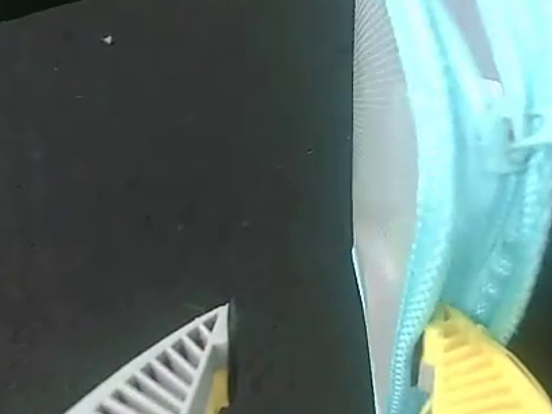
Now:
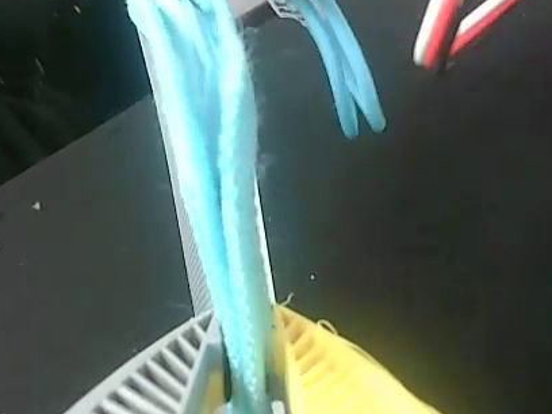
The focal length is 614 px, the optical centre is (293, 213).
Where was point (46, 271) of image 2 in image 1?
[106, 112]
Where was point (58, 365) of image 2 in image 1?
[101, 215]
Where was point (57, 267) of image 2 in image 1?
[118, 112]
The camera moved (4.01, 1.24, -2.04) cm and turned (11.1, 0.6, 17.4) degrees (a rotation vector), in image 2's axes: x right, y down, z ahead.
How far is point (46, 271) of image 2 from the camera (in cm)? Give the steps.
Match in image 1: (106, 112)
Lens distortion: small
Corrected for the turn = (106, 112) rotated by (-11.1, -0.6, -17.4) degrees = (96, 291)
Disparity in x = 96 - 46 = 50 px
Pixels from centre = 96 - 293 = -197 px
Depth = (focal length * move right - pixels from centre * move ahead) / disparity = (614 * 4.01 - (-197) * (-2.04)) / 50 = (2462.14 - 401.88) / 50 = 2060.26 / 50 = 41.2 cm
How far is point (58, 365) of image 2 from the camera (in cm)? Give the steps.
Match in image 1: (101, 215)
Lens distortion: small
Corrected for the turn = (101, 215) rotated by (-11.1, -0.6, -17.4) degrees = (116, 395)
Disparity in x = 116 - 58 = 58 px
Pixels from centre = 116 - 293 = -177 px
Depth = (focal length * move right - pixels from centre * move ahead) / disparity = (614 * 4.01 - (-177) * (-2.04)) / 58 = (2462.14 - 361.08) / 58 = 2101.06 / 58 = 36.2 cm
